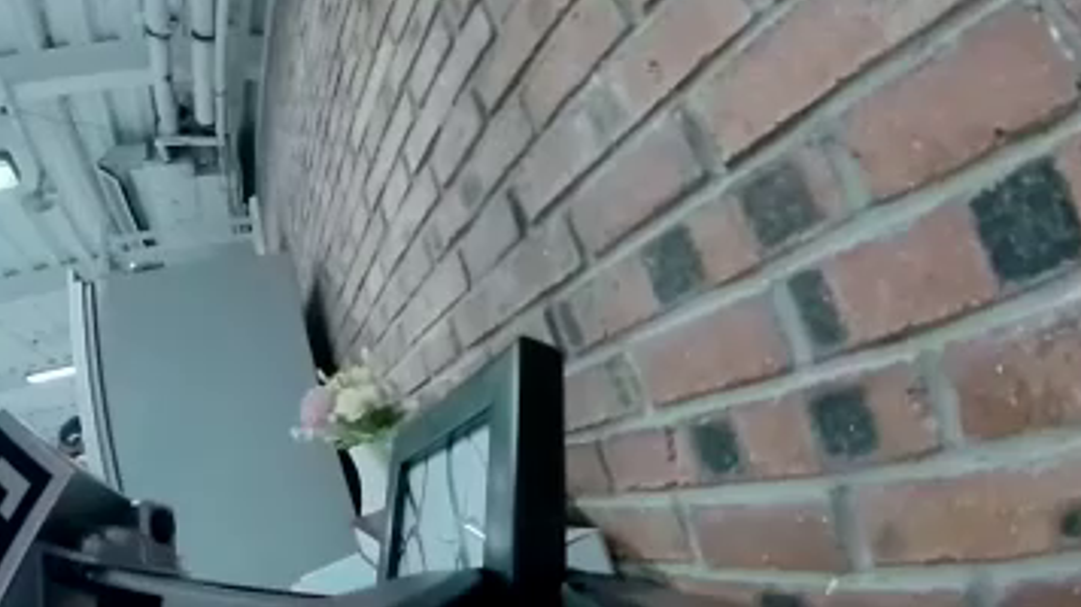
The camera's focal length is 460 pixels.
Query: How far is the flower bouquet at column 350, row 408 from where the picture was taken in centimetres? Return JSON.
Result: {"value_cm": 58.6}
